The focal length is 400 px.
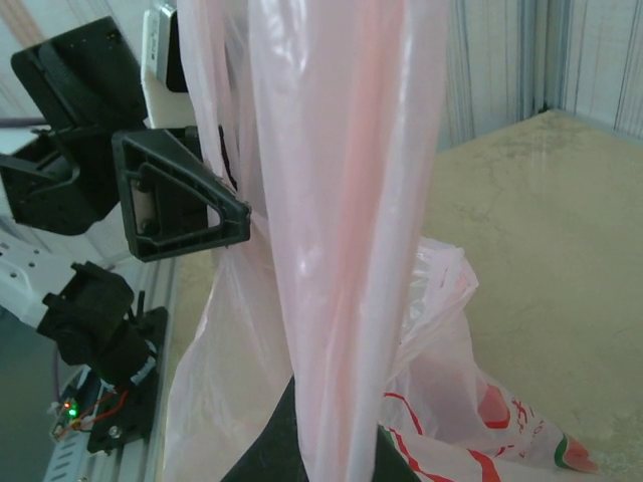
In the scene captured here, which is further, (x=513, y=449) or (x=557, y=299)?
(x=557, y=299)

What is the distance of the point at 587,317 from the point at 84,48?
1.560 feet

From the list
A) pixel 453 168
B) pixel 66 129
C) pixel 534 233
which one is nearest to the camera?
pixel 66 129

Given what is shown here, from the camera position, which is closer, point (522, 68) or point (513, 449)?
point (513, 449)

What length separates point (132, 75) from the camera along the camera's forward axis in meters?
0.266

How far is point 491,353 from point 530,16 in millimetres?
607

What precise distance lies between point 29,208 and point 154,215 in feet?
0.480

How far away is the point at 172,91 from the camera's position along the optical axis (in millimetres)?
203

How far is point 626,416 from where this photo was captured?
30.7 centimetres

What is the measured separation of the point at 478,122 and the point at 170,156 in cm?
72.6

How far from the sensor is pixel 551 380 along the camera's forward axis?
34.4 cm

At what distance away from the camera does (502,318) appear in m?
0.406

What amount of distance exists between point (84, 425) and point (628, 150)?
2.566 feet

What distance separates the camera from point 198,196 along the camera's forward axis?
7.05 inches

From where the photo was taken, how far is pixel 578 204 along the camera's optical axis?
19.80 inches

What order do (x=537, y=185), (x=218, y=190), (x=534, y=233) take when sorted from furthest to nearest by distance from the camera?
1. (x=537, y=185)
2. (x=534, y=233)
3. (x=218, y=190)

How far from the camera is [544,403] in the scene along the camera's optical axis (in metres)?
0.331

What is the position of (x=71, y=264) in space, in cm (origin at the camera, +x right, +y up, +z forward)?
(-26.3, -2.8, 41.8)

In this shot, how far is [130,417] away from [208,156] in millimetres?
388

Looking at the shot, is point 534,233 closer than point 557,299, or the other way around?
point 557,299

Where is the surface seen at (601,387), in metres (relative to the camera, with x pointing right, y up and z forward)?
(0.236, -0.124, 0.328)

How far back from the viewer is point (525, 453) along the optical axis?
271 mm

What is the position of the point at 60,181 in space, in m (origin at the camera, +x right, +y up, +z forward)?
(-0.184, 0.041, 0.279)
